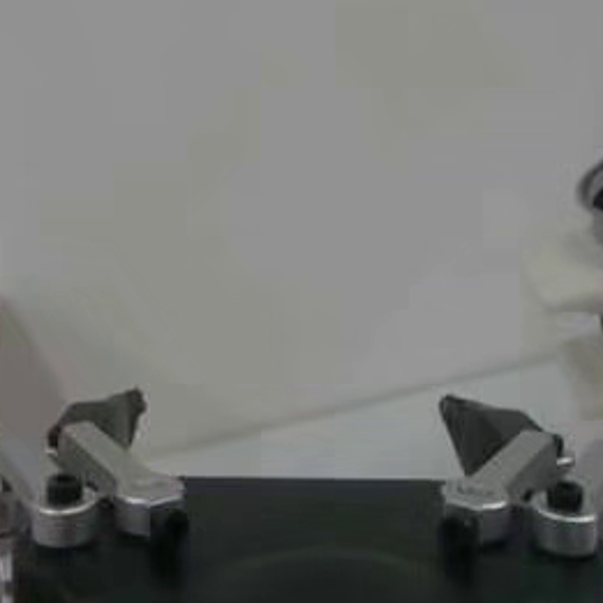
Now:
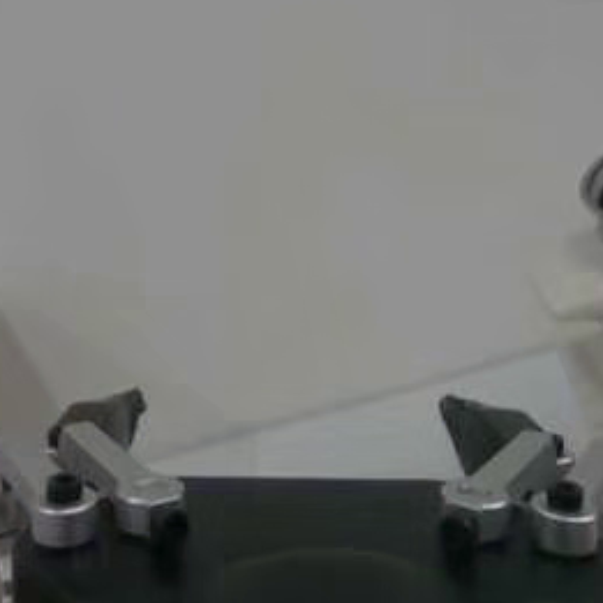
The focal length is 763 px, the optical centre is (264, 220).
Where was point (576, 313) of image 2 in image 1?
[567, 304]
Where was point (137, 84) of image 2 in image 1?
[153, 87]
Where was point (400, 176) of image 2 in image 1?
[408, 183]
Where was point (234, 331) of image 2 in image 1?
[241, 331]
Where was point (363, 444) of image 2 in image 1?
[366, 445]
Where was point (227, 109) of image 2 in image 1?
[240, 114]
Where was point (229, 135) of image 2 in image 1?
[242, 138]
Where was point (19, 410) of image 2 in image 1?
[29, 404]
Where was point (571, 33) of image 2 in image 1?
[577, 46]
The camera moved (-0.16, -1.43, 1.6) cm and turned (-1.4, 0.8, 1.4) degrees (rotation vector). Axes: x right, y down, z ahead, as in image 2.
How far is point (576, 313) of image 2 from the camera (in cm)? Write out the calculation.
In image 1: (567, 304)
Lens distortion: small
Corrected for the turn = (567, 304) rotated by (1.4, -0.8, -1.4) degrees = (556, 278)
Shift in y = 278 − 313 = -35 px
Pixels from centre = 278 − 220 = 58 px
Depth = (focal length × move down − pixels from centre × move ahead) / shift = (763 × (-1.43) − 58 × 1.6) / (-35) = (-1091.09 − 92.8) / (-35) = -1183.89 / (-35) = 33.8 cm
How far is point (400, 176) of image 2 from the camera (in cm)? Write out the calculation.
In image 1: (408, 183)
Lens distortion: small
Corrected for the turn = (408, 183) rotated by (1.4, -0.8, -1.4) degrees = (396, 161)
Shift in y = 161 − 176 = -15 px
Pixels from centre = 161 − 220 = -59 px
Depth = (focal length × move down − pixels from centre × move ahead) / shift = (763 × (-1.43) − (-59) × 1.6) / (-15) = (-1091.09 − (-94.4)) / (-15) = -996.69 / (-15) = 66.4 cm
